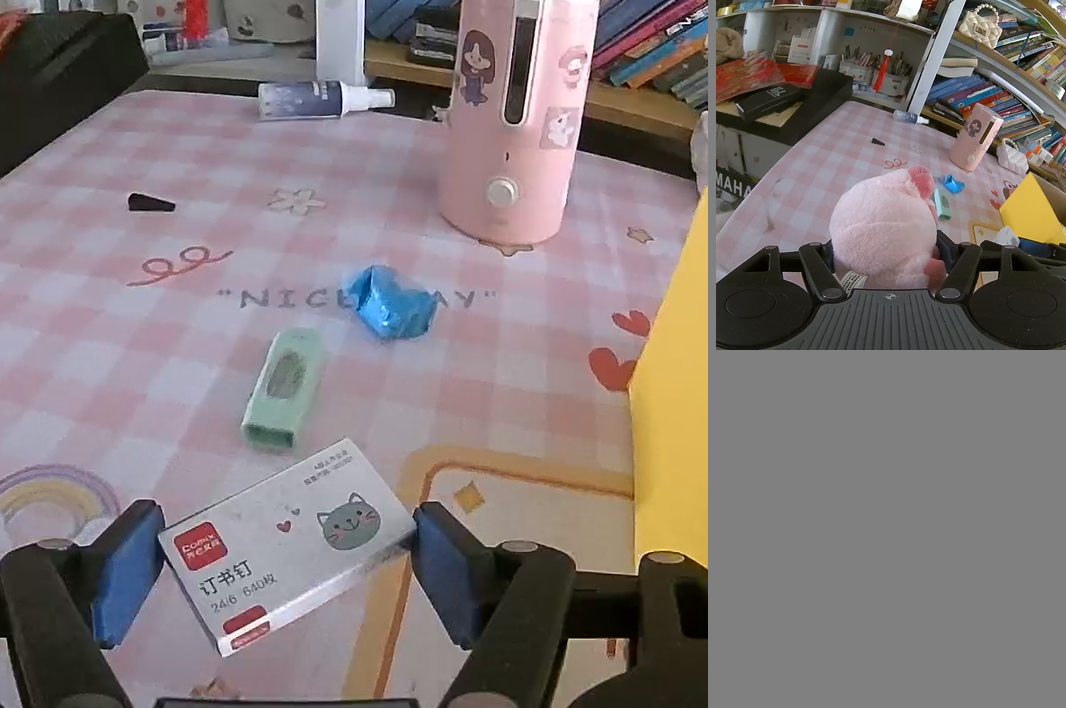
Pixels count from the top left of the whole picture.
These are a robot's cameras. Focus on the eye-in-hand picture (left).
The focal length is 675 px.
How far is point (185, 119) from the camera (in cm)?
57.9
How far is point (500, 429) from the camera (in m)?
0.30
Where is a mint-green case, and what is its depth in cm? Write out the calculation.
Pixel: (283, 389)
Opposite edges: (259, 376), (313, 397)
Apparent size = √((313 − 259)² + (397 − 376)²) = 58 px
True size ≈ 2.7 cm
Distance = focal length × true size ÷ apparent size = 675 × 2.7 ÷ 58 = 31.4 cm
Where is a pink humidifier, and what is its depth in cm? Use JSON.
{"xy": [514, 111], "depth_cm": 35.4}
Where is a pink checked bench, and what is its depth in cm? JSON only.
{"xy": [21, 336], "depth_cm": 35.7}
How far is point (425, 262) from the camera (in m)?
0.40
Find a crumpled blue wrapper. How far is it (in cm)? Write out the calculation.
Pixel: (388, 302)
Opposite edges: (346, 282), (429, 328)
Apparent size = √((429 − 346)² + (328 − 282)²) = 95 px
True size ≈ 5.0 cm
Distance = focal length × true size ÷ apparent size = 675 × 5.0 ÷ 95 = 35.5 cm
